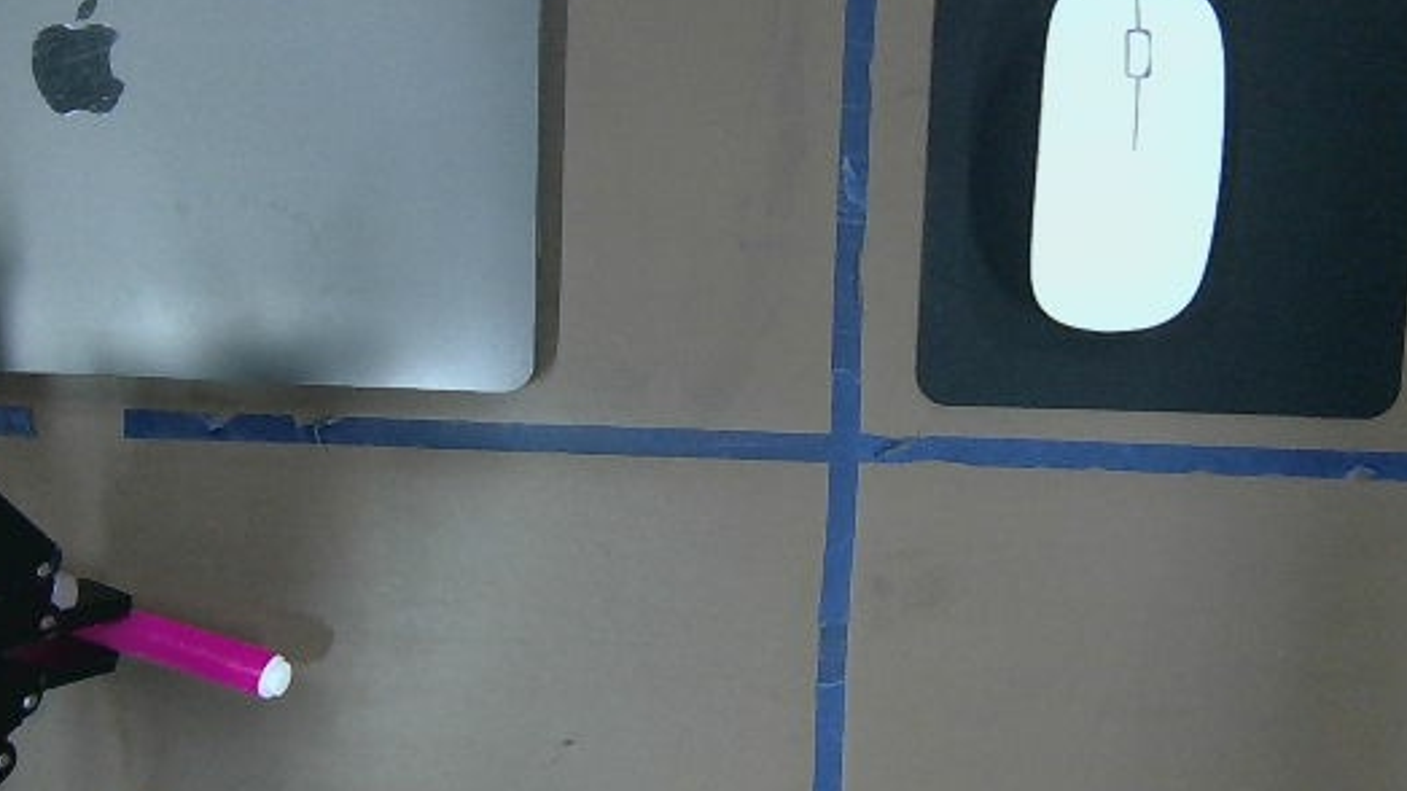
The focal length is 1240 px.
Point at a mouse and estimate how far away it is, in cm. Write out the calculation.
Position in the image: (1131, 98)
Endpoints: (1039, 146), (1222, 161)
Span in pixels = sqrt((1222 - 1039)^2 + (161 - 146)^2) = 184 px
Real span: about 5.8 cm
Depth = focal length * real span / span in pixels = 1240 * 5.8 / 184 = 39.1 cm
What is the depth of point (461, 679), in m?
0.444
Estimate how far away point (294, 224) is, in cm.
41.8
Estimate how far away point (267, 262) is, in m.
0.420
